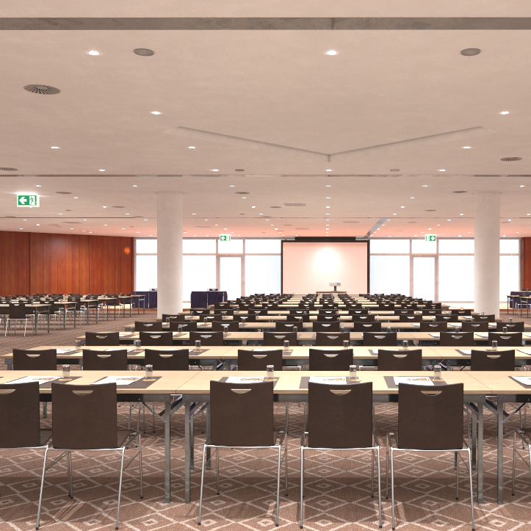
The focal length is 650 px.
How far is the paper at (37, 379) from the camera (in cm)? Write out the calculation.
Opposite edges: (8, 383), (59, 377)
Physical size ≈ 40.3 cm
Size in pixels = √((59 − 8)² + (383 − 377)²) = 51 px
Distance from the camera = focal length × physical size / size in pixels = 650 × 40.3 / 51 = 513.6 cm
